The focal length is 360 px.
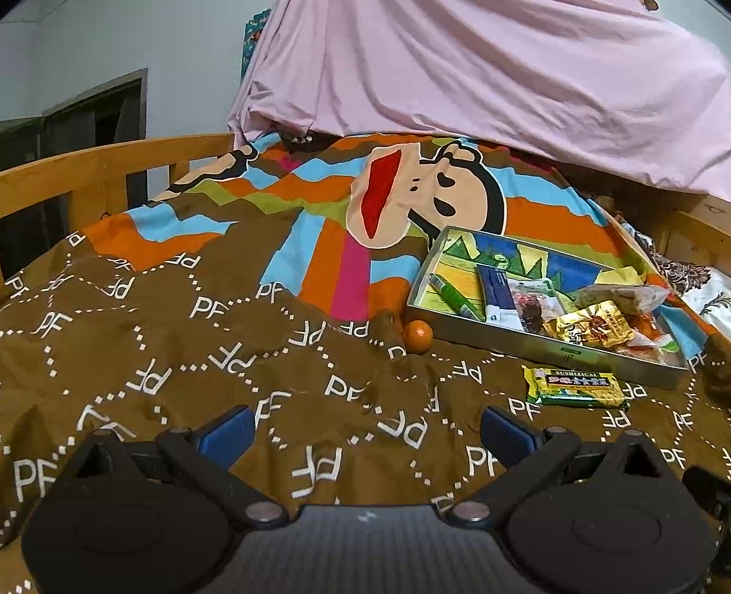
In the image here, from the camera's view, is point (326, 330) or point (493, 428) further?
point (326, 330)

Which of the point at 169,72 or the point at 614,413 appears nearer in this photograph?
the point at 614,413

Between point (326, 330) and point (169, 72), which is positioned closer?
point (326, 330)

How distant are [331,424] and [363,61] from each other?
0.908m

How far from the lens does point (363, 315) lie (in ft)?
1.212

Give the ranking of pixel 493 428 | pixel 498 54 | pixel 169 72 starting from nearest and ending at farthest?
pixel 493 428
pixel 498 54
pixel 169 72

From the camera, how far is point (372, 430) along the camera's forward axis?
0.656ft

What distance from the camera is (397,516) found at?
56 mm

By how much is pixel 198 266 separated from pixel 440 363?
0.816 feet

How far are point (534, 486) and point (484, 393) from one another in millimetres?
239

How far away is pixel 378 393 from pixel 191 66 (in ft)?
4.459

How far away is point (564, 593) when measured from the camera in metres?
0.032

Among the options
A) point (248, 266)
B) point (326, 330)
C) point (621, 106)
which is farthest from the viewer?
point (621, 106)

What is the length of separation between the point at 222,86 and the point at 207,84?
0.069m

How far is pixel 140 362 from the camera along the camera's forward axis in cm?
20.9

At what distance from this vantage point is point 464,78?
2.294 ft

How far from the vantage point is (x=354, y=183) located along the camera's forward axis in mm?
555

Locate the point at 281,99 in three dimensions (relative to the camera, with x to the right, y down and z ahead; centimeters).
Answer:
(-20.0, -48.0, 74.4)

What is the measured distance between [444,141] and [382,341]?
532 millimetres

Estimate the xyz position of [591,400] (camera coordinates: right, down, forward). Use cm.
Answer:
(20.7, 9.0, 26.6)

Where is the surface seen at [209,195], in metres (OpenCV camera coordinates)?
(-0.241, -0.161, 0.498)

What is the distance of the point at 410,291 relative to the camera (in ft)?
1.312

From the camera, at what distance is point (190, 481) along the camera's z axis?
6.7 cm
